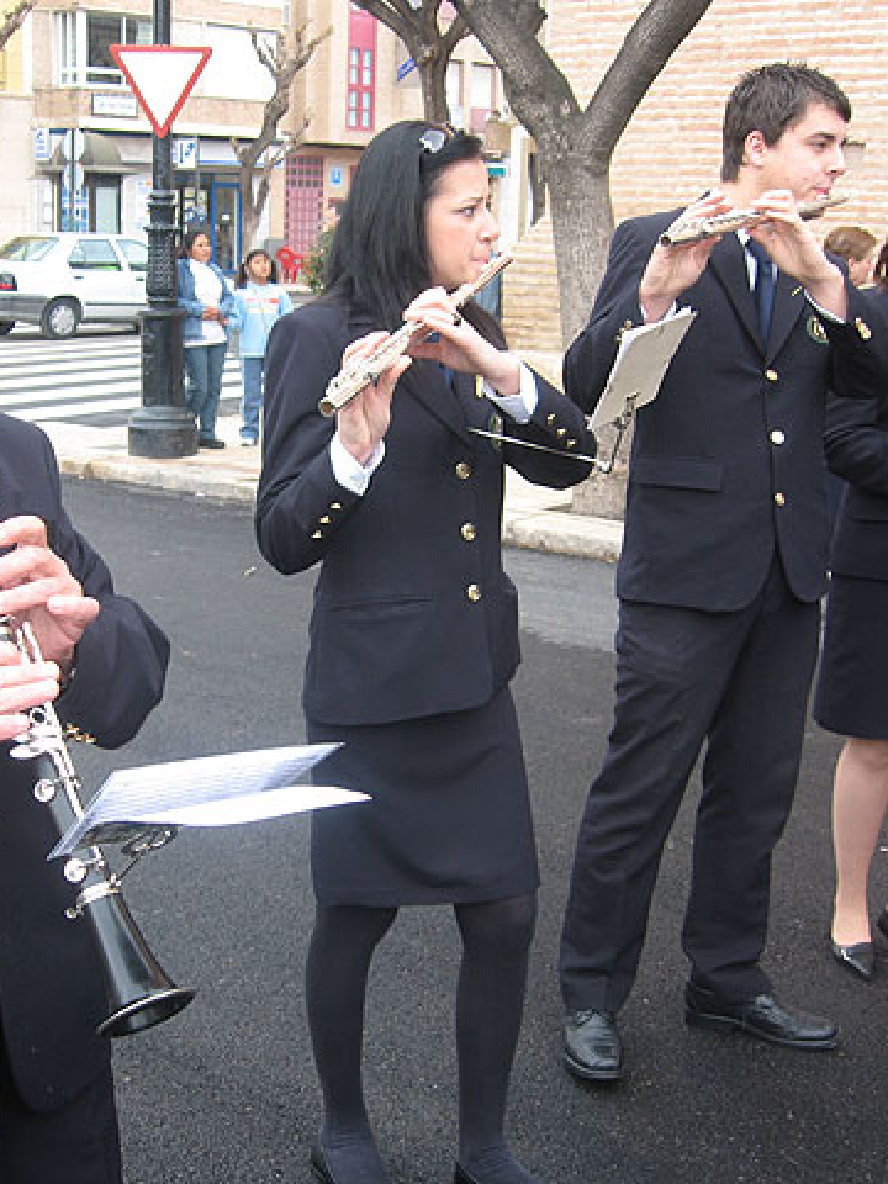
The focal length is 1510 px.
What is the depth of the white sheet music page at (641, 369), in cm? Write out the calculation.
Edge pixels: (693, 310), (589, 427)
Physical span ~ 32.5 cm
Span in pixels = sqrt((693 - 589)**2 + (427 - 310)**2) = 157 px
Distance = focal length * physical span / span in pixels = 1510 * 32.5 / 157 = 312.6 cm
